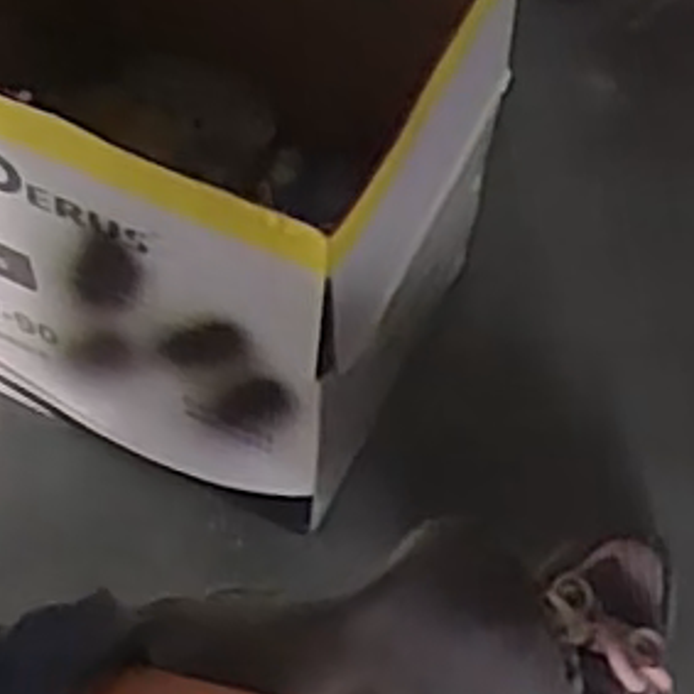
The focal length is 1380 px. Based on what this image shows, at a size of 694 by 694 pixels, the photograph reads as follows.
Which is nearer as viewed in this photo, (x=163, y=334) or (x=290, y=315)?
(x=290, y=315)

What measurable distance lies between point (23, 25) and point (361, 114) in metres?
0.239

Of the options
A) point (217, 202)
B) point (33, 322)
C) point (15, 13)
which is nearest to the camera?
point (217, 202)

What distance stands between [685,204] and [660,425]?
0.730 feet

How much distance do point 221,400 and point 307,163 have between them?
0.221 m

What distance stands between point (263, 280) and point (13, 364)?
0.324 m

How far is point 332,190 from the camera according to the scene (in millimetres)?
1016

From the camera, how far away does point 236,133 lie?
102.0 centimetres

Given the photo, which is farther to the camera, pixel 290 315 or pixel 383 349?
pixel 383 349

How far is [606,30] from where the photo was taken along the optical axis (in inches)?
41.46

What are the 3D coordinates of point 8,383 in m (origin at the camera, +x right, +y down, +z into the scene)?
(-0.251, 0.027, 1.022)

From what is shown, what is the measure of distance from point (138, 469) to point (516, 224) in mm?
415

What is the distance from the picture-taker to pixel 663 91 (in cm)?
106.8

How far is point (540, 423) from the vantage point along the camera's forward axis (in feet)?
3.383

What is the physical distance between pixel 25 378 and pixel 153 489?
12.3cm

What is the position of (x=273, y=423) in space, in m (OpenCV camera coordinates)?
(-0.046, 0.047, 0.859)

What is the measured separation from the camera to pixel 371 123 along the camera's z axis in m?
0.944

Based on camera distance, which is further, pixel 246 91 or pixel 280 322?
pixel 246 91

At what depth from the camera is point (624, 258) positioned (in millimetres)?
1197

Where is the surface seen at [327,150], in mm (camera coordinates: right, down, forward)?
(-14, -141, 988)

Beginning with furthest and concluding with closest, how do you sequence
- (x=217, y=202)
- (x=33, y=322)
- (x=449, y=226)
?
(x=449, y=226), (x=33, y=322), (x=217, y=202)

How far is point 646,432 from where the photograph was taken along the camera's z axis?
1010 mm

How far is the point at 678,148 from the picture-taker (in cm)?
110.4
